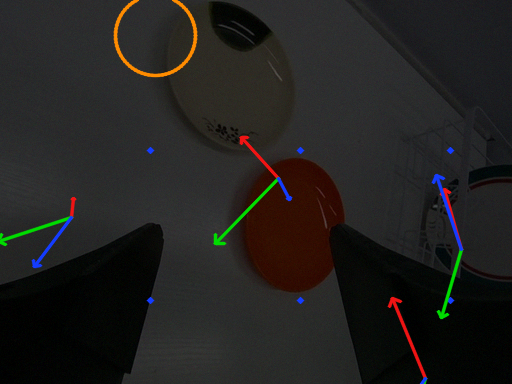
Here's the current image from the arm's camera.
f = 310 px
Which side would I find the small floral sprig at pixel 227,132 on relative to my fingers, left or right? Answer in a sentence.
From the hand's current position, the small floral sprig at pixel 227,132 is to the left.
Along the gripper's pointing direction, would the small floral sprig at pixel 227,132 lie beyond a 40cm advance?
No
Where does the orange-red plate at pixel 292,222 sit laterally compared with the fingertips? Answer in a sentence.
To line the gripper up with the orange-red plate at pixel 292,222, it needs to move 4.5cm right.
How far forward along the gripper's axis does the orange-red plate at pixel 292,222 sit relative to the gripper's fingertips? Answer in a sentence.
The forward offset of the orange-red plate at pixel 292,222 from the gripper's fingertips along the approach axis is 12.1cm.
